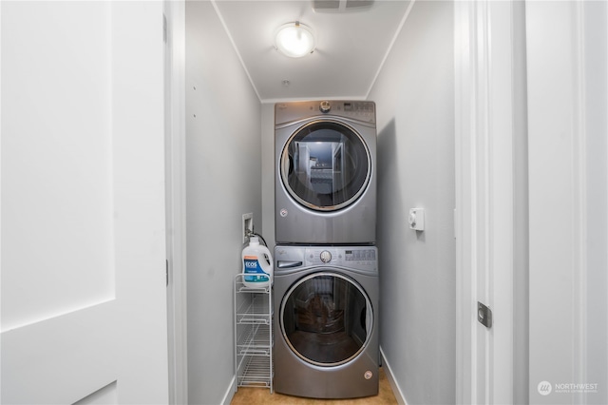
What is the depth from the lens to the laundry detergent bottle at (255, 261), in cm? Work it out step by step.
Opposite edges: (257, 235), (257, 288)
True span across the view ≈ 35.5 cm
Span in the image = 288 - 235 = 53 px
Focal length ≈ 220 px
Distance = focal length × true span / span in the image = 220 × 35.5 / 53 = 147.4 cm
